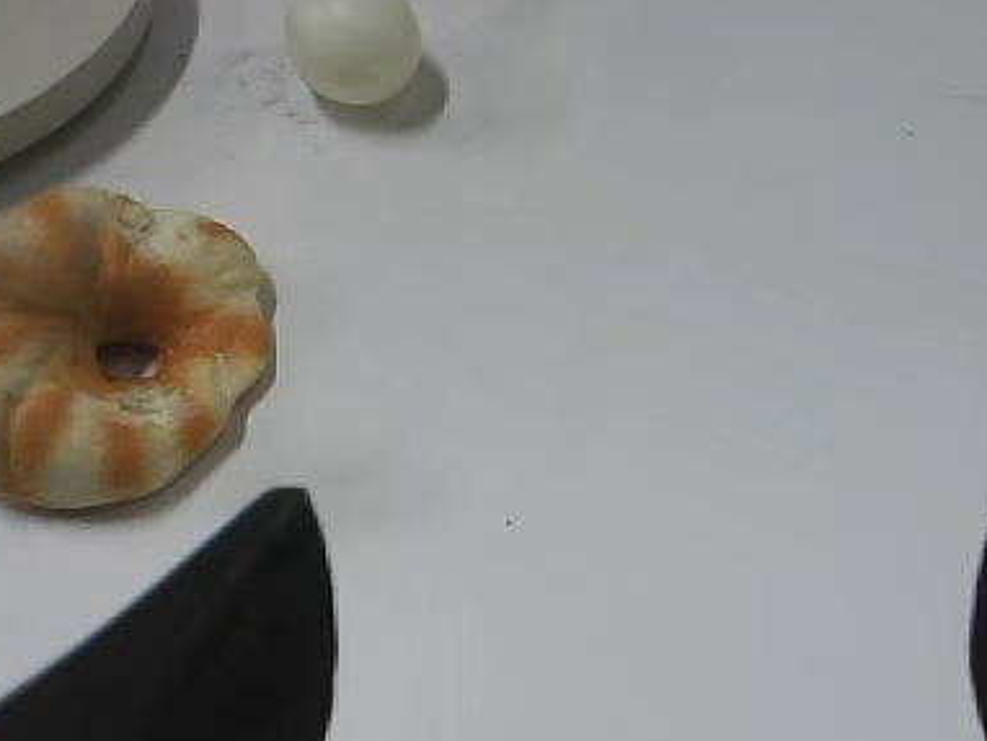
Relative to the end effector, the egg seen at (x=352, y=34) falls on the left.
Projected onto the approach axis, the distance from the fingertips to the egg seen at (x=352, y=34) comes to 35.0 cm.
